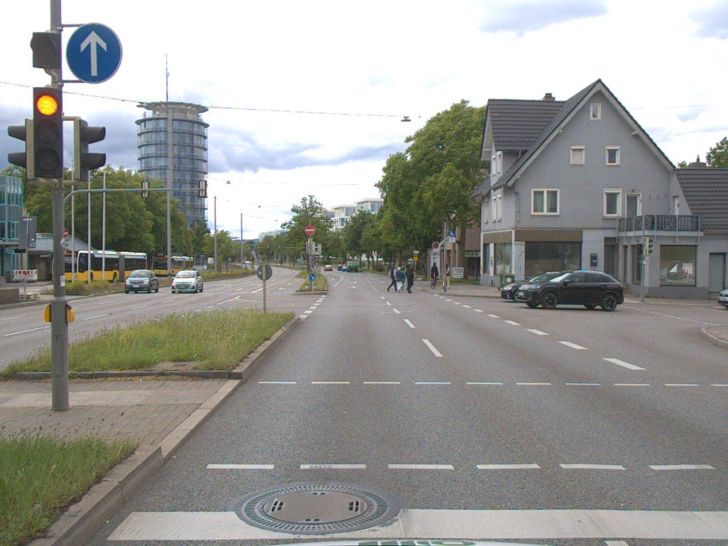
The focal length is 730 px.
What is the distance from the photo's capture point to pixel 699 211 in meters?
40.7

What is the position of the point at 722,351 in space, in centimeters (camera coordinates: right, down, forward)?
(715, 149, 1452)

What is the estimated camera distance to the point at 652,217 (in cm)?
3949

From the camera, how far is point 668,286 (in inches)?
1565

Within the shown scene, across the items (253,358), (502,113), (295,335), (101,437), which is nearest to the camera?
(101,437)

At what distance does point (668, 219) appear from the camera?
39.5 m

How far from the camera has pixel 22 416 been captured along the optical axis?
7541 mm

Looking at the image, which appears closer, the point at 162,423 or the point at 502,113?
the point at 162,423

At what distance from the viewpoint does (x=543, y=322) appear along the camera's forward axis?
21.2 metres

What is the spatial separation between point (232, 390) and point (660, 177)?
1593 inches

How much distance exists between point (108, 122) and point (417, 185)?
176 ft

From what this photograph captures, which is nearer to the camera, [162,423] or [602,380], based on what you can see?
[162,423]

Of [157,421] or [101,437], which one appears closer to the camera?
[101,437]

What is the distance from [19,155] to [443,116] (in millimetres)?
56719

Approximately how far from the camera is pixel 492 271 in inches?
2005

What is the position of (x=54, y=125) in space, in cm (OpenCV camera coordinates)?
(-308, -140, 738)

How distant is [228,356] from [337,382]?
170 centimetres

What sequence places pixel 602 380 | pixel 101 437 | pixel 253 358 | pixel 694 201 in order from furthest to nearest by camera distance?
pixel 694 201, pixel 253 358, pixel 602 380, pixel 101 437

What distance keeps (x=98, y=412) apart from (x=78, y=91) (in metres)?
3.14

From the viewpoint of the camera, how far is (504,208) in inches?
1835

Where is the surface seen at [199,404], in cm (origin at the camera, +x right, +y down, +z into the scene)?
(-180, 136, 807)

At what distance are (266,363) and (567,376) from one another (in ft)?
15.1

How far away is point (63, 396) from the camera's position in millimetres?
7614
